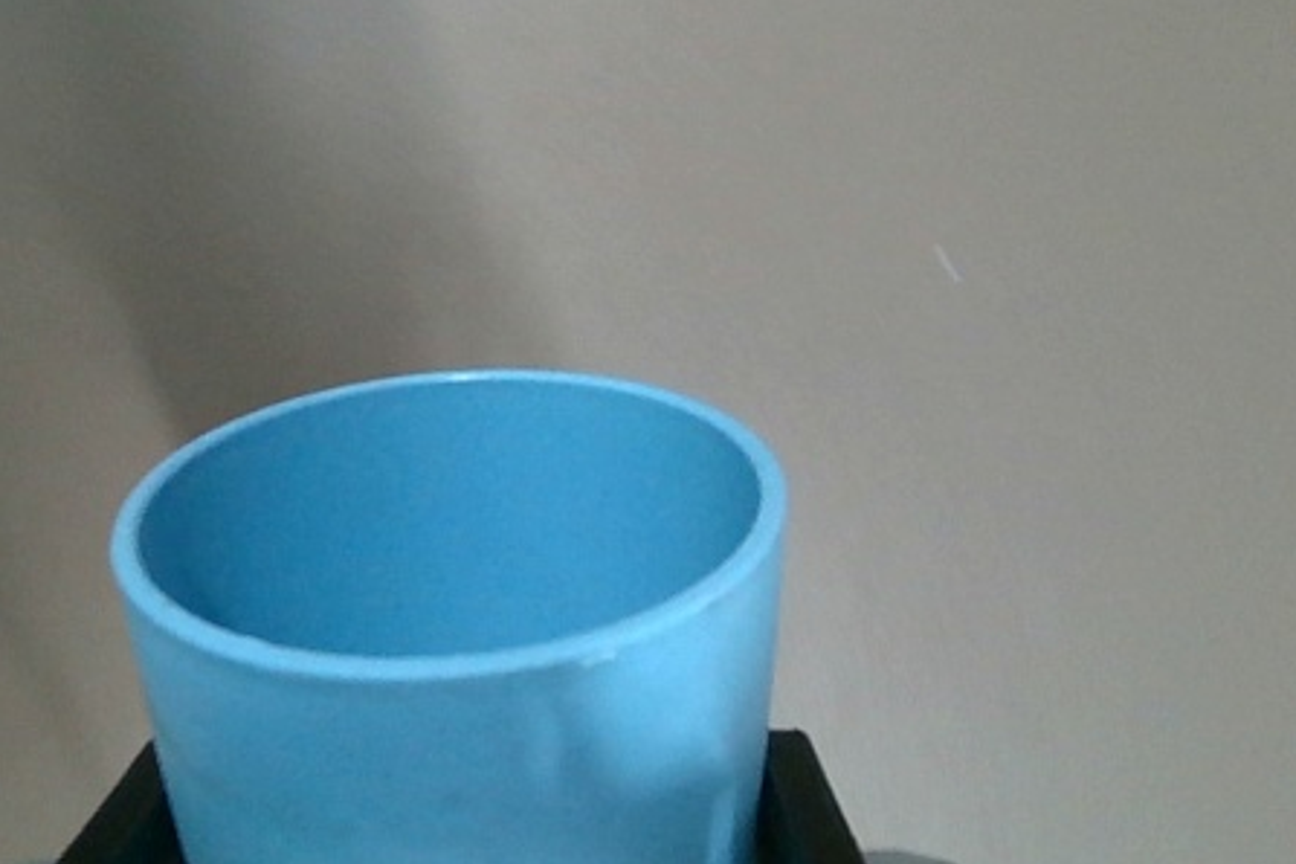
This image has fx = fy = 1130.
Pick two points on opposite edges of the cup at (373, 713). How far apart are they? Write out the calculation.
Actual span ≈ 7.0 cm
Edges: (152, 713), (766, 713)
Apparent span = 766 − 152 = 614 px
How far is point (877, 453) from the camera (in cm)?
29.3
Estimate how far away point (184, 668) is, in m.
0.115
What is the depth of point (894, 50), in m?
0.281
